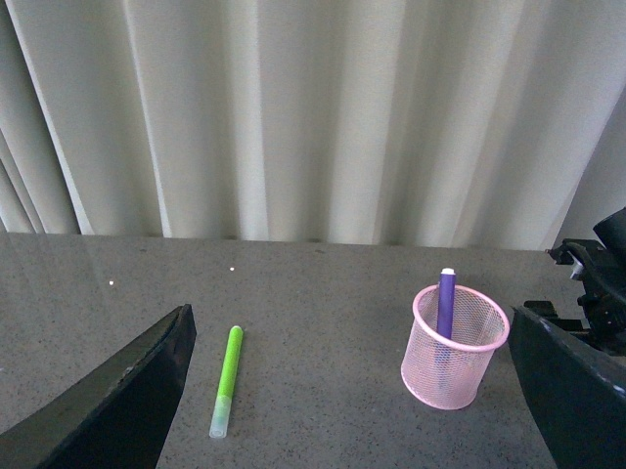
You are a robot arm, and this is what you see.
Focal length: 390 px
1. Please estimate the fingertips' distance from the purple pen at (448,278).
Around 0.316 meters
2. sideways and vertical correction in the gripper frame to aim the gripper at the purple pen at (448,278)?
Right 0.127 meters; down 0.159 meters
